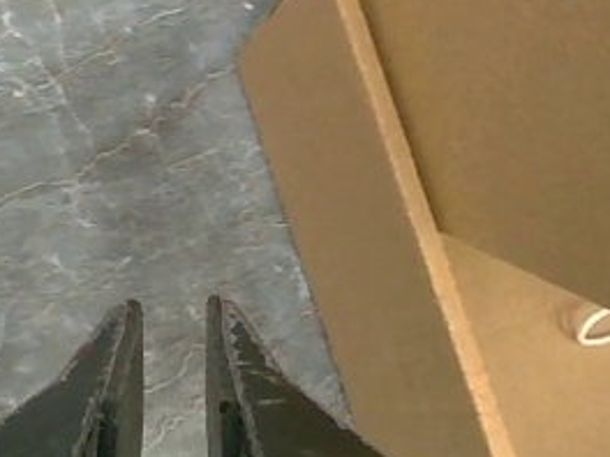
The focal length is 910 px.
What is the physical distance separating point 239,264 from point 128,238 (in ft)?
0.094

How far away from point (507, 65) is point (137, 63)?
109mm

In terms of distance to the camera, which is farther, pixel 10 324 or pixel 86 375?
pixel 10 324

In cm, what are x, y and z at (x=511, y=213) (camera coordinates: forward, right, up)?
(15.7, 3.4, 0.3)

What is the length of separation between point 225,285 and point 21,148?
0.194 feet

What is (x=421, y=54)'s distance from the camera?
167 mm

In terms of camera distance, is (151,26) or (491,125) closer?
(491,125)

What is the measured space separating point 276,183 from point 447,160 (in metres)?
0.071

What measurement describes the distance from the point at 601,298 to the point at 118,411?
79 mm

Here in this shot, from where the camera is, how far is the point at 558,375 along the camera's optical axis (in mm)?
256

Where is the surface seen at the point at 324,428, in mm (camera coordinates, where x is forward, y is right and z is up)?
(96, 2, -21)

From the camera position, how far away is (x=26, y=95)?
212 millimetres

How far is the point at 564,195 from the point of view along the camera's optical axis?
0.472 ft

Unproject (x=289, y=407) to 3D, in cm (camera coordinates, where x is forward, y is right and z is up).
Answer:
(10.2, -0.2, -2.0)

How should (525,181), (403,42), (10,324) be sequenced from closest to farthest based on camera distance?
(525,181) → (403,42) → (10,324)

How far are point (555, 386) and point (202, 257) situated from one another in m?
0.104

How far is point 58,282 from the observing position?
0.676 ft

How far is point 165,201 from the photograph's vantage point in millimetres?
221

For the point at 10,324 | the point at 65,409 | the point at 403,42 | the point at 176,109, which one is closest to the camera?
the point at 65,409

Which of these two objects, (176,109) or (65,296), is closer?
(65,296)

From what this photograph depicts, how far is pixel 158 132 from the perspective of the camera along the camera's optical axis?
0.733 ft

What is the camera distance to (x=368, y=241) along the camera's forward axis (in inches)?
7.70

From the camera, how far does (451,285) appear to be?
0.177 meters
